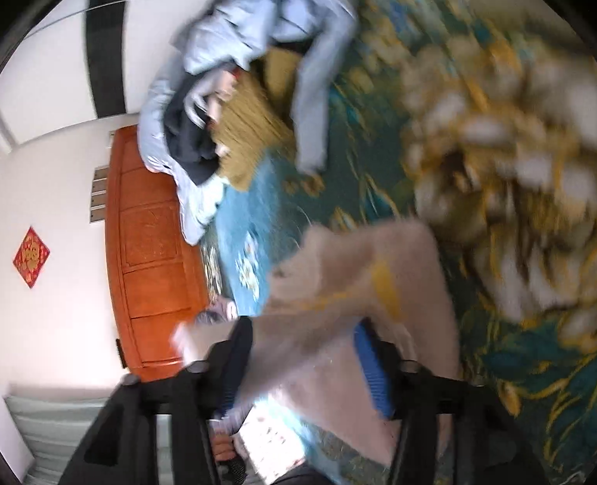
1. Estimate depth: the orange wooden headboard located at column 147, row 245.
113.6 cm.
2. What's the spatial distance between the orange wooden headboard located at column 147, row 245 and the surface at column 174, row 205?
27.3 cm.
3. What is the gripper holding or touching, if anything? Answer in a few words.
Part of a pale beige garment
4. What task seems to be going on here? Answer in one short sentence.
A piece of clothing on a bed is being handled, perhaps to fold it.
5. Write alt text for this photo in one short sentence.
A gripper handles a pale beige garment on a bed with a floral cover, near a pile of clothes.
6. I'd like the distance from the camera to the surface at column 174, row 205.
122.7 cm.
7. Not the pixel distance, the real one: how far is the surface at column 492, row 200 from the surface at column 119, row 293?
147.9 cm.
